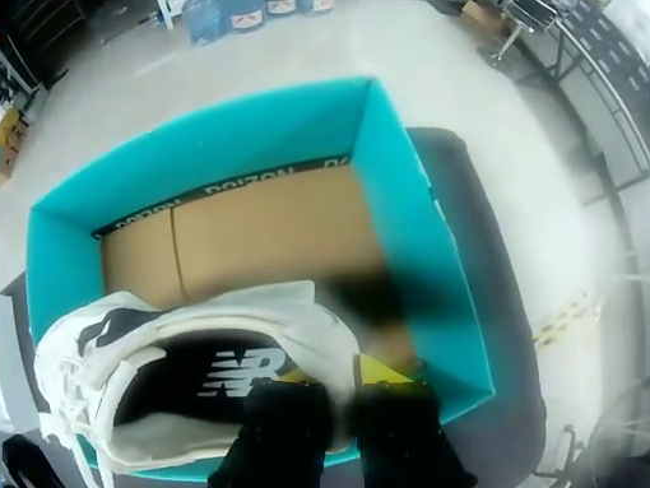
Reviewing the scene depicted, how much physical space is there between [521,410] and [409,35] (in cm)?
229.4

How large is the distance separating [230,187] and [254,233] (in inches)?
2.77

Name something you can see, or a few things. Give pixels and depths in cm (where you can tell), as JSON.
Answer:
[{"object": "box wall", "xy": [421, 247], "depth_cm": 22.2}, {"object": "shoe", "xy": [191, 370]}]

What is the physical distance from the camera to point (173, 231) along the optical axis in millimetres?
314

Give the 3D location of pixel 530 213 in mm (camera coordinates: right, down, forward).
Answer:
(1187, -196, 1225)

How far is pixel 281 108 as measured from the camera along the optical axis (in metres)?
0.22

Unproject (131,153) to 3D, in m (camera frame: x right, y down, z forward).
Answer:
(-0.182, -0.086, 0.194)

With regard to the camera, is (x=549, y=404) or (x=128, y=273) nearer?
(x=128, y=273)

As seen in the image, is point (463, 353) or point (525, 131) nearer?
point (463, 353)

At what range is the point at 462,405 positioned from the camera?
0.497 feet

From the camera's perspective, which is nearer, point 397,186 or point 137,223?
point 397,186

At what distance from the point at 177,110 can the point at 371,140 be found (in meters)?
1.55

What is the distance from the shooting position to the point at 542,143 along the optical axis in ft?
4.49

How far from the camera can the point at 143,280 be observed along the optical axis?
0.30 metres

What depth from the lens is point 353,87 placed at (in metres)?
0.21

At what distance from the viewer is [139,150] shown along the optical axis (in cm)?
19.6

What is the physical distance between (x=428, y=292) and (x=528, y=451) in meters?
0.42

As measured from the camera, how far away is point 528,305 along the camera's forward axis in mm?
1102
